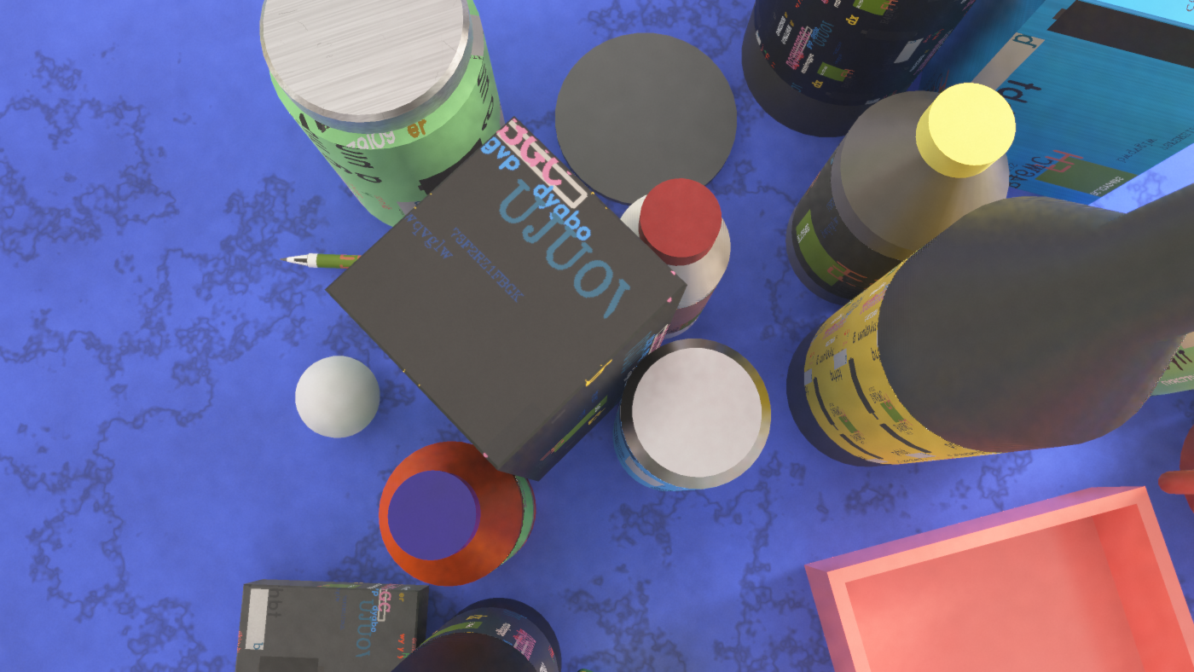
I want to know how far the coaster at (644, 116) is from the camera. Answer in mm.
481
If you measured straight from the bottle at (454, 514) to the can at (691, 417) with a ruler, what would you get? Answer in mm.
88
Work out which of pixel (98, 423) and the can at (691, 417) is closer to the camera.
can at (691, 417)
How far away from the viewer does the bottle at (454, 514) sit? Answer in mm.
318
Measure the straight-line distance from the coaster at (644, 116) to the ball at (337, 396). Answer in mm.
208
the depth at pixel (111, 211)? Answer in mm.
475
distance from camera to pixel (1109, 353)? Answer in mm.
231
